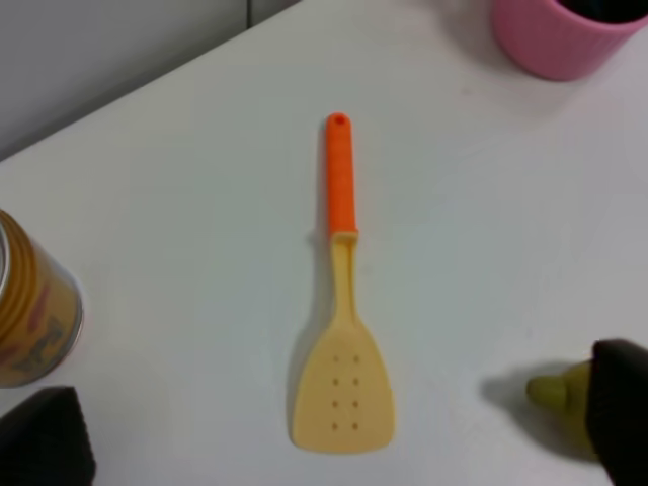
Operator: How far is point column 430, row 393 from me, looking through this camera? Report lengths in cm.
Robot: Its depth is about 30.4 cm.
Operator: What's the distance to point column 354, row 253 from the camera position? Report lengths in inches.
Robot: I'd estimate 12.8 in.
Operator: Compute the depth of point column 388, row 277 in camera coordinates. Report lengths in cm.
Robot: Maybe 32.2 cm.
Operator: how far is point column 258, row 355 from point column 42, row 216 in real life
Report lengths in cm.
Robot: Best guess: 13.1 cm.
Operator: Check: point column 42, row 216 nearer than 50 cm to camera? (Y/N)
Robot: Y
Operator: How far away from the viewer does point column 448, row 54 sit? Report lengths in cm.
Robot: Depth: 38.6 cm.
